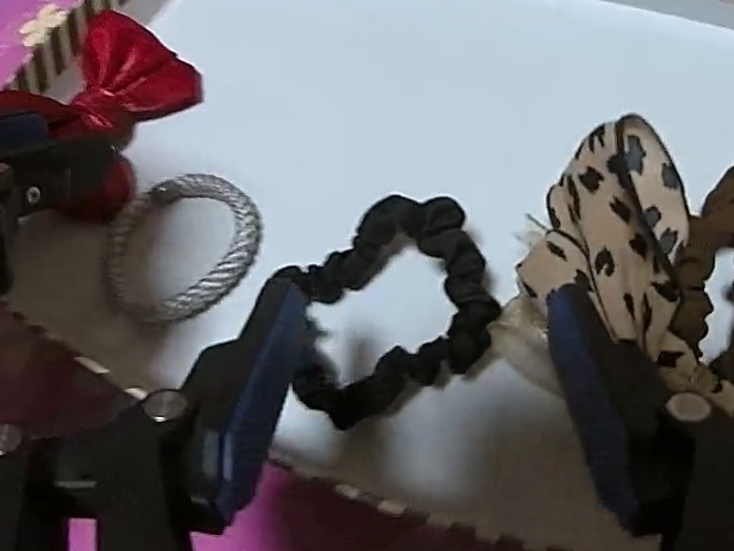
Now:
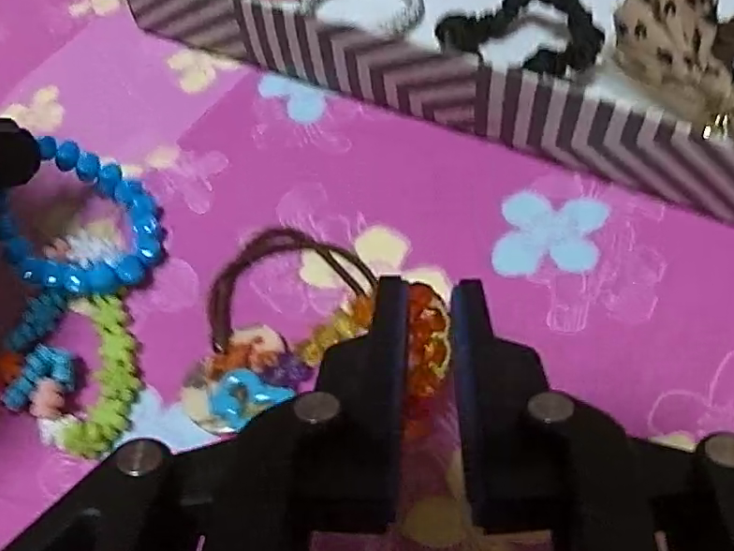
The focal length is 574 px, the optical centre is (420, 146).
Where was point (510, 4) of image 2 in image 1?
[368, 239]
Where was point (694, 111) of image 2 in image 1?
hidden
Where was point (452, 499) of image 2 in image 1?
out of view
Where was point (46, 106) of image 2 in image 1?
out of view
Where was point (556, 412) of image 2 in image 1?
on the gripper
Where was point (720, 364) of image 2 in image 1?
out of view
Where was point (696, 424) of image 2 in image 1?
out of view
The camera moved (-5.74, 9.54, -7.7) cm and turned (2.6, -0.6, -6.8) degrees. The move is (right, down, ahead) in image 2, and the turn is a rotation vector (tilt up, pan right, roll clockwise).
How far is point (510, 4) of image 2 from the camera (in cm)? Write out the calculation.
In image 1: (368, 239)
Lens distortion: small
With the camera's turn undone = (368, 239) rotated by (-2.6, 0.6, 6.8) degrees = (361, 259)
Disparity in y = 259 - 4 = 255 px
Pixels from centre = 259 - 146 = 113 px
Depth = (focal length * move down - pixels from centre * move ahead) / disparity = (574 * 9.54 - 113 * (-7.7)) / 255 = (5475.96 - (-870.1)) / 255 = 6346.06 / 255 = 24.9 cm
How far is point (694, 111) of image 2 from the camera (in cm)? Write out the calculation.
In image 1: hidden, so can't triangulate
Depth by eye ~ 20.4 cm
